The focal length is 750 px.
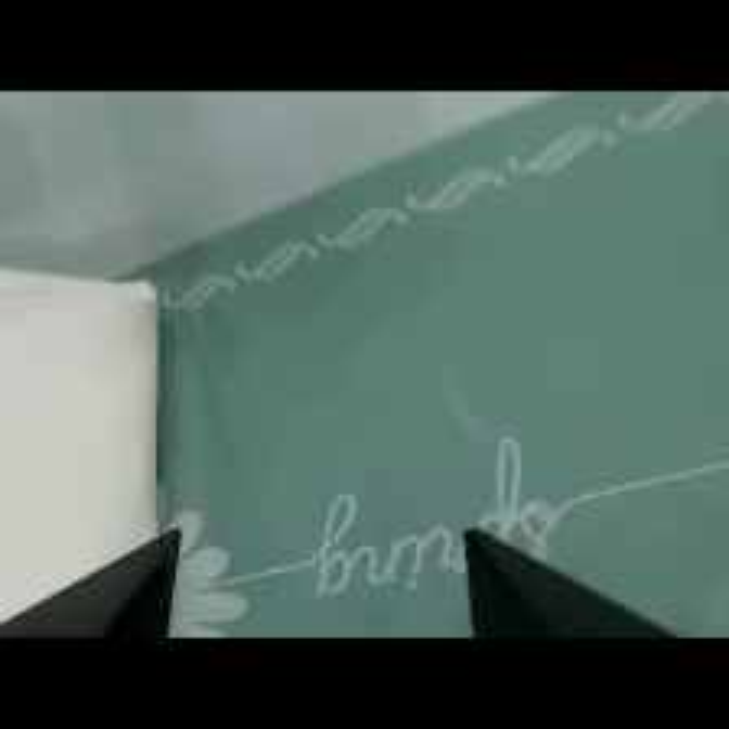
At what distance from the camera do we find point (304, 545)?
306mm

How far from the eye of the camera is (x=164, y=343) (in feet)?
1.041

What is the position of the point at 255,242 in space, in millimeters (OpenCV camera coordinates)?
(-24, -65, 297)

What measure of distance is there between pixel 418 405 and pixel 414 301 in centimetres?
3.9

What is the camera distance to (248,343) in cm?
30.3

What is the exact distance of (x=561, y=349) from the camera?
0.261m

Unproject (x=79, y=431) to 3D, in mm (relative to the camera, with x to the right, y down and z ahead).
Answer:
(-102, 11, 320)

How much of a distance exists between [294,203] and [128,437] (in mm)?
122

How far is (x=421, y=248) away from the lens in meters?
0.275

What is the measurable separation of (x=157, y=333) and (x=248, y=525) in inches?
3.56

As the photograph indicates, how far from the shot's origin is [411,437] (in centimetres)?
28.4

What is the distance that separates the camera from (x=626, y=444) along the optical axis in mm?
255

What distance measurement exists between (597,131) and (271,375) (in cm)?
14.6

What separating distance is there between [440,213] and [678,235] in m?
0.079

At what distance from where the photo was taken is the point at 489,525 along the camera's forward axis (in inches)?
10.92

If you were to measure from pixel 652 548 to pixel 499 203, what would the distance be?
0.429ft

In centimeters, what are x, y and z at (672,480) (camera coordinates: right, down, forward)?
(11.9, 2.5, 25.1)

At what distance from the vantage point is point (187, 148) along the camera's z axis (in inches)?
11.92
